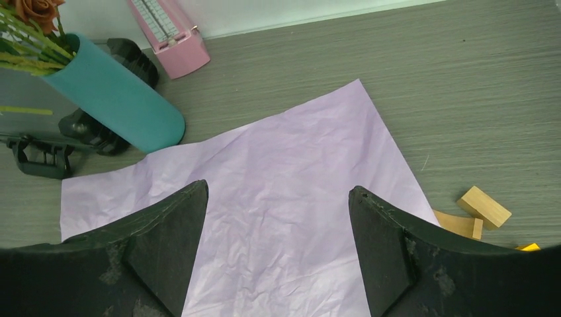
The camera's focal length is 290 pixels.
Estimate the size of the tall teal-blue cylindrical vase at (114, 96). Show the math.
Actual size ≈ 20.1 cm
Opposite edges: (70, 63), (176, 144)
Size in the image = √((176 − 70)² + (144 − 63)²) = 133 px
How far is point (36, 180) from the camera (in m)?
0.56
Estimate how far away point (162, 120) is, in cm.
47.0
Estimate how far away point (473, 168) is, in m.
0.39
